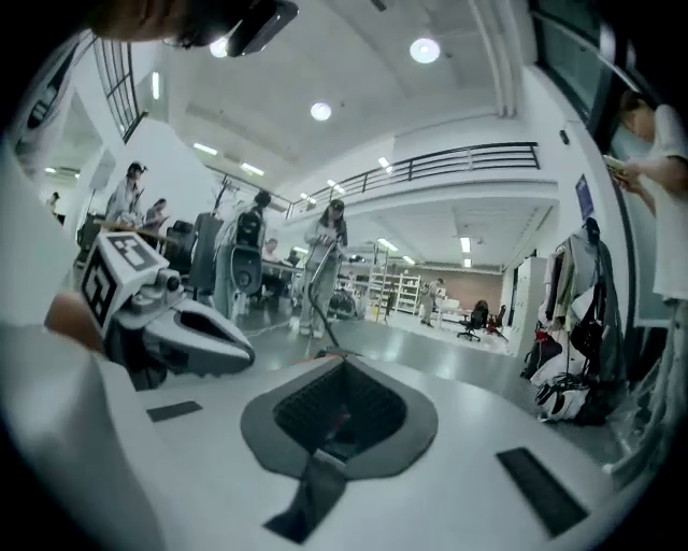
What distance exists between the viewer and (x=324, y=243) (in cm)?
160.9

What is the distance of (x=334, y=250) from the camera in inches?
63.30

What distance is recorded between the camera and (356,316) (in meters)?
2.83

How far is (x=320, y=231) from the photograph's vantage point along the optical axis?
1.66m

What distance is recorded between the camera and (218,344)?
0.363ft

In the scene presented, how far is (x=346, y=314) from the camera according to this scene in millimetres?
2676

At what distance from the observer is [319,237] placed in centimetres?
161.3

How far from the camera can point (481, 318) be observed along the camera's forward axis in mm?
3241
